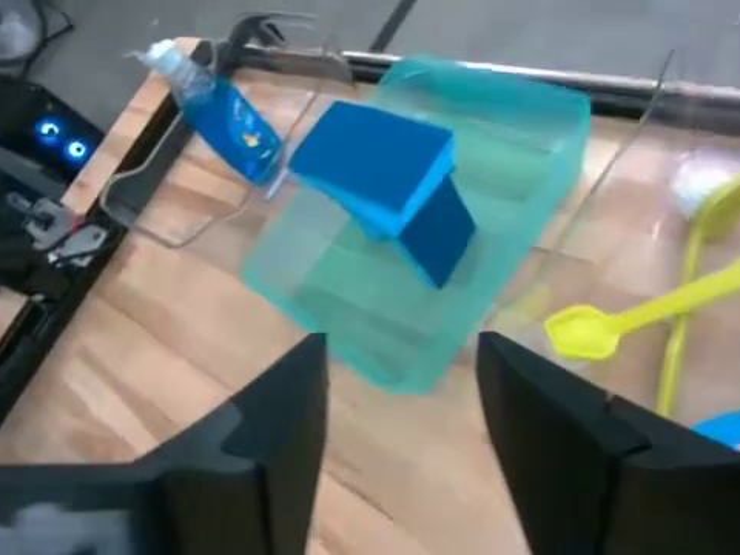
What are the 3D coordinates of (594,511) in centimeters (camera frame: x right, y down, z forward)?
(2.9, 3.0, 6.4)

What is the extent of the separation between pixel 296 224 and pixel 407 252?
0.423 ft

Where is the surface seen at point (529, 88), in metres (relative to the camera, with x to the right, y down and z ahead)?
(0.124, -0.147, 0.387)

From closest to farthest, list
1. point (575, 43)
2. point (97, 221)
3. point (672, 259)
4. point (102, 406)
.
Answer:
point (672, 259) → point (102, 406) → point (97, 221) → point (575, 43)

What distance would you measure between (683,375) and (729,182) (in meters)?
0.133

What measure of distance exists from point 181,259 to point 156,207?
0.349 feet

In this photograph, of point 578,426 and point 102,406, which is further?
point 102,406

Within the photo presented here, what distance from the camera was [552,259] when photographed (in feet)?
1.265

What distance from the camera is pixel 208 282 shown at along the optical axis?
531 mm

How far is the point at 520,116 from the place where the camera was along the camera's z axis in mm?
421

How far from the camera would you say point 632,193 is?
1.245 feet

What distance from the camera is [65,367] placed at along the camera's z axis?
1.885 ft

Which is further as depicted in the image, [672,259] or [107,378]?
[107,378]

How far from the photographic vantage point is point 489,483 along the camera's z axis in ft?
1.118

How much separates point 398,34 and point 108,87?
1.684 metres

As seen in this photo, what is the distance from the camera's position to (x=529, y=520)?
0.082m

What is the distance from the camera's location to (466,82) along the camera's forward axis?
0.435 meters

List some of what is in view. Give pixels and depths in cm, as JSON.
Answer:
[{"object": "yellow-green brush", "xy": [685, 285], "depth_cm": 31.5}]
